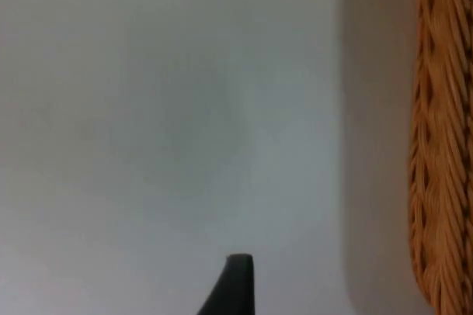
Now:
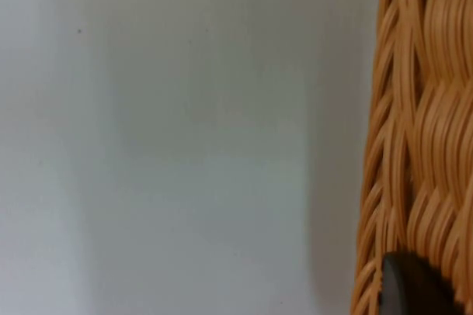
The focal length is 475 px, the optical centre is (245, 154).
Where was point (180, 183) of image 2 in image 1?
[179, 257]
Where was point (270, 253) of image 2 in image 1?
[270, 300]
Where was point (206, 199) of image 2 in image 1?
[203, 265]
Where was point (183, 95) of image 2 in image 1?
[168, 192]
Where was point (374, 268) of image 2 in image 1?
on the gripper
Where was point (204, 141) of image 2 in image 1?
[192, 222]
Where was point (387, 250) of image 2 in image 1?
moved
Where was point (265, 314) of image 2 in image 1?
out of view
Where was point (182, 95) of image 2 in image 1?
[167, 192]
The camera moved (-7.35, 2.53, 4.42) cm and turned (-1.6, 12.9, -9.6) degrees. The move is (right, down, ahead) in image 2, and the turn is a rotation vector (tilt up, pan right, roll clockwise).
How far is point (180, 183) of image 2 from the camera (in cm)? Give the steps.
Match in image 1: (179, 257)
Lens distortion: small
Corrected for the turn = (179, 257) rotated by (1.6, -12.9, 9.6) degrees = (49, 227)
Shift in x = 49 - 180 = -131 px
Pixels from centre = 49 - 245 = -196 px
Depth = (focal length * move right - pixels from centre * move ahead) / shift = (475 * (-7.35) - (-196) * 4.42) / (-131) = (-3491.25 - (-866.32)) / (-131) = -2624.93 / (-131) = 20.0 cm
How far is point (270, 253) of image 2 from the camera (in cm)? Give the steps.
Match in image 1: (270, 300)
Lens distortion: small
Corrected for the turn = (270, 300) rotated by (1.6, -12.9, 9.6) degrees = (139, 281)
Shift in x = 139 - 270 = -131 px
Pixels from centre = 139 - 245 = -106 px
Depth = (focal length * move right - pixels from centre * move ahead) / shift = (475 * (-7.35) - (-106) * 4.42) / (-131) = (-3491.25 - (-468.52)) / (-131) = -3022.73 / (-131) = 23.1 cm
